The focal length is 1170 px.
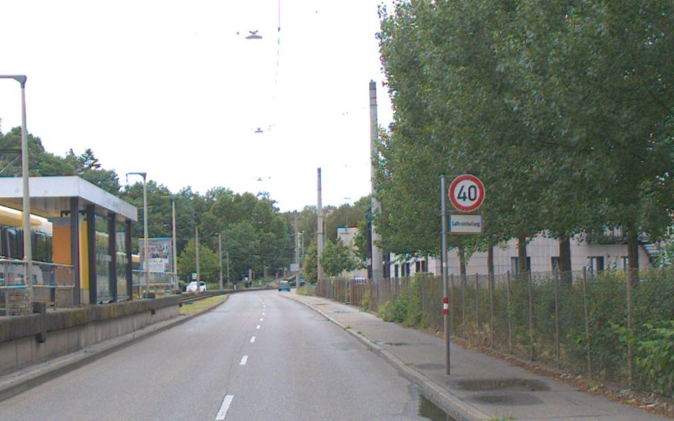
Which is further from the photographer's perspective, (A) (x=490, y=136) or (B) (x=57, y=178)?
(B) (x=57, y=178)

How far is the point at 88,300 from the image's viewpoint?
2769 centimetres

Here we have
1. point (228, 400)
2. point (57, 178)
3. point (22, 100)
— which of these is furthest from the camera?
point (57, 178)

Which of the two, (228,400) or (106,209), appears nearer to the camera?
(228,400)

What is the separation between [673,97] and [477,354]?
8.85m

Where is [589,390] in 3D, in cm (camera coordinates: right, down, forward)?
(354, 240, 1630)

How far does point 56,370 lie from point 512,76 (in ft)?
29.4

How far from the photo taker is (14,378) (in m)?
18.0

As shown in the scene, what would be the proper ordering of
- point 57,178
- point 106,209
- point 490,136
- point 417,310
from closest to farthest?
point 490,136, point 57,178, point 106,209, point 417,310

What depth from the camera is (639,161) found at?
53.4ft

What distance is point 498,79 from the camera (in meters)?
17.7

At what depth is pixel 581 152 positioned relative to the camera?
18.1m

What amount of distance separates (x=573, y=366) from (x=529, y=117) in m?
4.79

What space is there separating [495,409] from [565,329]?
5.04 metres

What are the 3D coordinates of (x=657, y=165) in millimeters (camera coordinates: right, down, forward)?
(4318, -579, 15903)

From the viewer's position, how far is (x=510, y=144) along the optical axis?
1774 cm

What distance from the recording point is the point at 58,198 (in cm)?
2547

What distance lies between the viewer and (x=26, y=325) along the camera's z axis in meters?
19.4

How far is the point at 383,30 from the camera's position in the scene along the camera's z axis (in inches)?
999

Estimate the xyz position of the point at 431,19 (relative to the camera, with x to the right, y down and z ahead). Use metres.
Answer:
(1.55, -2.98, 19.37)

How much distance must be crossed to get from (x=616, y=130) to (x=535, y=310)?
262 inches

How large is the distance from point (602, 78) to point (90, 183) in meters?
14.5

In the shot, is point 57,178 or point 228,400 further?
point 57,178
